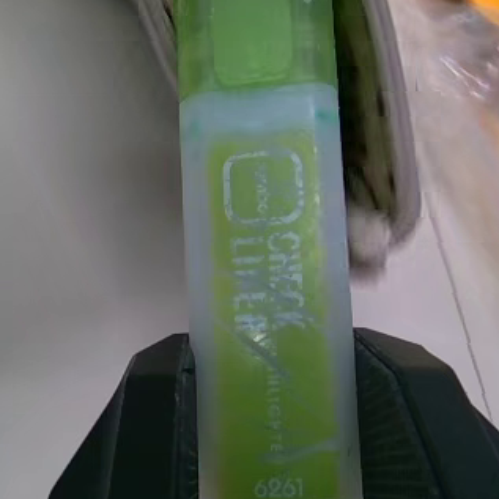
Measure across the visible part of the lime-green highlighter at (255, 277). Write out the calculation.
True span ≈ 2.2 cm
Edge pixels: (190, 281), (347, 273)
Apparent span = sqrt((347 - 190)^2 + (281 - 273)^2) = 157 px
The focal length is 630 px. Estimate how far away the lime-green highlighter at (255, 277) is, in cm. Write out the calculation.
Depth = focal length * true span / apparent span = 630 * 2.2 / 157 = 8.8 cm
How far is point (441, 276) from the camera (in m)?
0.271
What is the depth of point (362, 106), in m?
0.104
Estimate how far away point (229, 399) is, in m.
0.087
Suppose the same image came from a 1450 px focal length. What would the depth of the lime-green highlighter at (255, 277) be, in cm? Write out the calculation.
Depth = focal length * true span / apparent span = 1450 * 2.2 / 157 = 20.3 cm
